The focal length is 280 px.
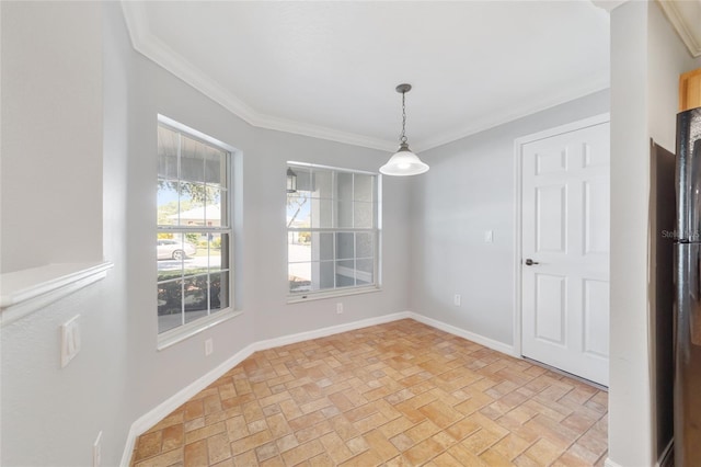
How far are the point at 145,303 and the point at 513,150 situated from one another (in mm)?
3457

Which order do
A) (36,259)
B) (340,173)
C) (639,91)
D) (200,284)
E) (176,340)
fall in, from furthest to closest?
(340,173)
(200,284)
(176,340)
(639,91)
(36,259)

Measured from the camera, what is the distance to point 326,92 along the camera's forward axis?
2.49m

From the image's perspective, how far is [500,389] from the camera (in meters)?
2.24

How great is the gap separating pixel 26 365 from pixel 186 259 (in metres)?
1.75

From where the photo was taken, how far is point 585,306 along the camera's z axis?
94.0 inches

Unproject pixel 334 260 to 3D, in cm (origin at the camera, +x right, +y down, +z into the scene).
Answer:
(-21, 35, 358)

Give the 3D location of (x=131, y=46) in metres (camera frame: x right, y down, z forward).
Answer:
(-1.33, -1.14, 1.68)

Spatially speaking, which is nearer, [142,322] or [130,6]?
[130,6]

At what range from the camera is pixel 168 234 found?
84.4 inches

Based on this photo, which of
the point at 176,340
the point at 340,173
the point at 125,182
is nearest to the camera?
the point at 125,182

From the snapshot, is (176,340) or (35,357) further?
(176,340)

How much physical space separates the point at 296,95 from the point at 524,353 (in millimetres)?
3337

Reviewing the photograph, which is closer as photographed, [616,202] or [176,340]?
[616,202]

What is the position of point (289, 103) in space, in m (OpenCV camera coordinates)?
(-0.59, -1.26, 2.69)

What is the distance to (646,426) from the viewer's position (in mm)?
1333

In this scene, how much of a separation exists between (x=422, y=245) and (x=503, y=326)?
1403 mm

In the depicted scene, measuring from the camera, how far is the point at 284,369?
2555mm

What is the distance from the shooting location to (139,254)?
176 cm

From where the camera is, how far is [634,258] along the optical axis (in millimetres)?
1355

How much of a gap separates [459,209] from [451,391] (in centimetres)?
202

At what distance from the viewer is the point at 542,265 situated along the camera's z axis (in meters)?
2.66

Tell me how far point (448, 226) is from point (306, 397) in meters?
2.51
